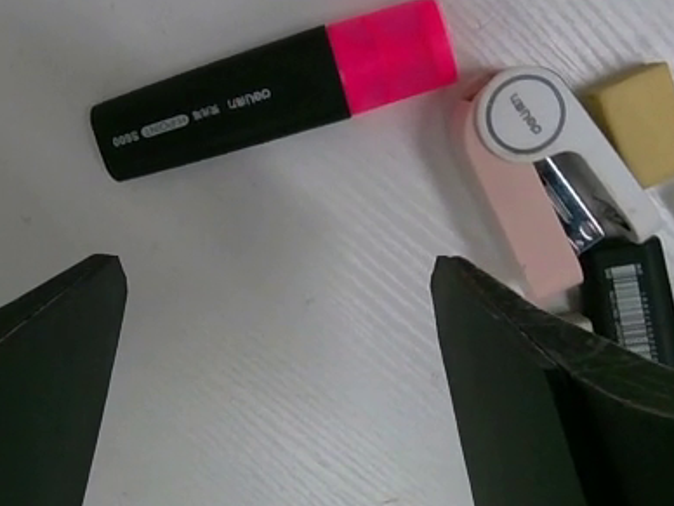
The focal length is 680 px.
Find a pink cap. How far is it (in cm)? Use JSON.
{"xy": [391, 51], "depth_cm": 18.6}
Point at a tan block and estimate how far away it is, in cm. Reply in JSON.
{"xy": [634, 106], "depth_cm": 19.1}
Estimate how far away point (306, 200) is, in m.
0.208
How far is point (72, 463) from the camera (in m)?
0.116
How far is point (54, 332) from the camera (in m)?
0.108
